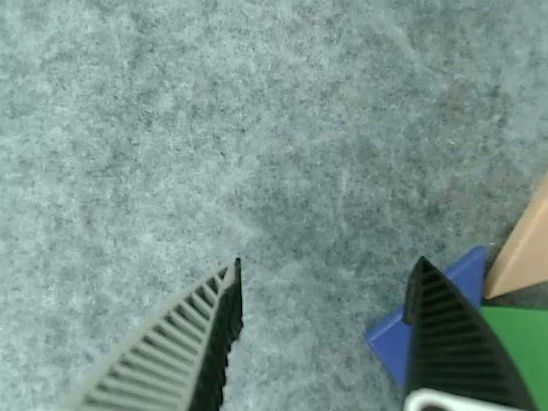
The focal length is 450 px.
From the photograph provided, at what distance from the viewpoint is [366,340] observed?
144mm

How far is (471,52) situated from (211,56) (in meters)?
0.089

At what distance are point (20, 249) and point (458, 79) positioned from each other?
0.159 metres

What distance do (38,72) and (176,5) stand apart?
5.2cm

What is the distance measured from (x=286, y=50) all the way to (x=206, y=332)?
101 millimetres

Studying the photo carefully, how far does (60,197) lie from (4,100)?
0.038 metres

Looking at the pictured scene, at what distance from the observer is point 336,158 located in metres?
0.153

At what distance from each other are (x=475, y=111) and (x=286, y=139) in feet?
0.213

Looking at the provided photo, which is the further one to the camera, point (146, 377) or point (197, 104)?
point (197, 104)

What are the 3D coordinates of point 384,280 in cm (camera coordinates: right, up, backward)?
(3.7, -2.5, -15.1)

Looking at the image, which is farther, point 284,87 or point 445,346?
point 284,87

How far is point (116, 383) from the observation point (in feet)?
0.272

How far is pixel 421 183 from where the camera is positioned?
152 millimetres

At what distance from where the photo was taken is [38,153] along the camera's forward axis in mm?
154

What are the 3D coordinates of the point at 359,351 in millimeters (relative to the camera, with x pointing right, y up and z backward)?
(29, -49, -151)

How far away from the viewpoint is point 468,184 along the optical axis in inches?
5.97

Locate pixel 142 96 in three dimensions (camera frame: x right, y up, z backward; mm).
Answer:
(-44, 37, -155)

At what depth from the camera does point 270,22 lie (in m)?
0.156

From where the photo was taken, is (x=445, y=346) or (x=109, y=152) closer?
(x=445, y=346)

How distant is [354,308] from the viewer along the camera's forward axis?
0.497ft

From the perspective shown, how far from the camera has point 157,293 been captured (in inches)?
6.06
